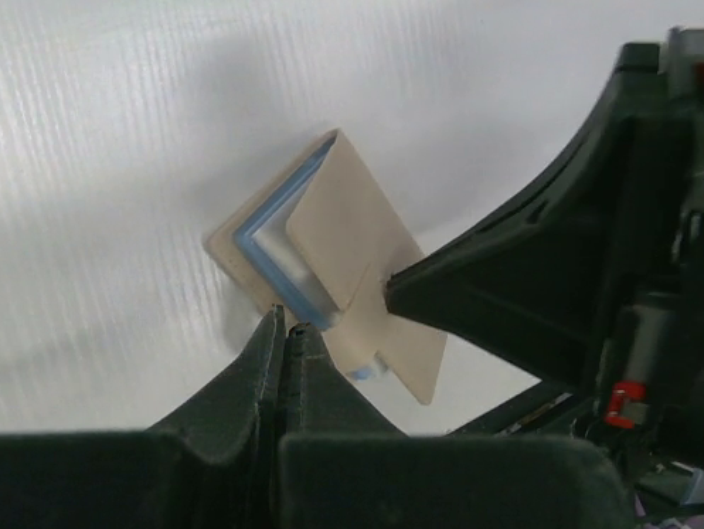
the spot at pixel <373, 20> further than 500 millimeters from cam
no
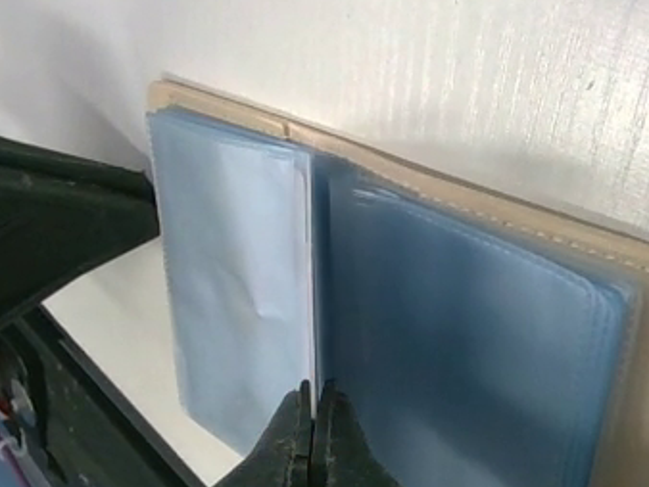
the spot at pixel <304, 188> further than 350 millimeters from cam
no
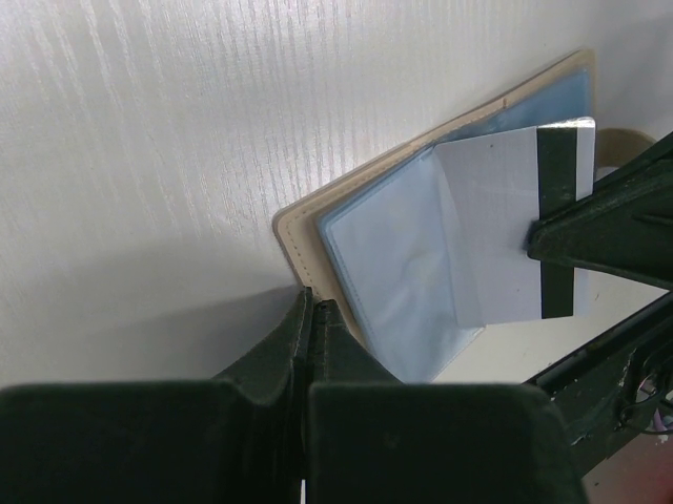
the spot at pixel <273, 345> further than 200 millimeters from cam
no
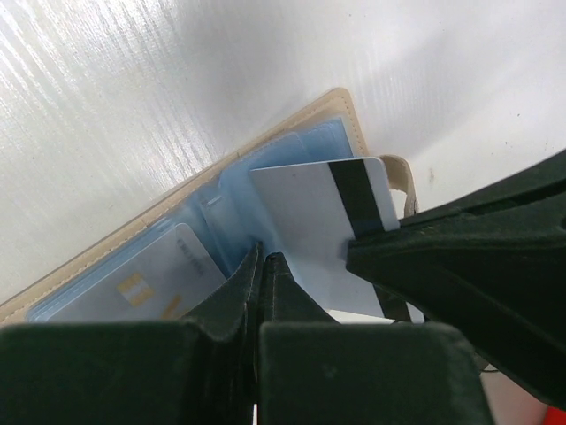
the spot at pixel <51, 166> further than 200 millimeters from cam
no
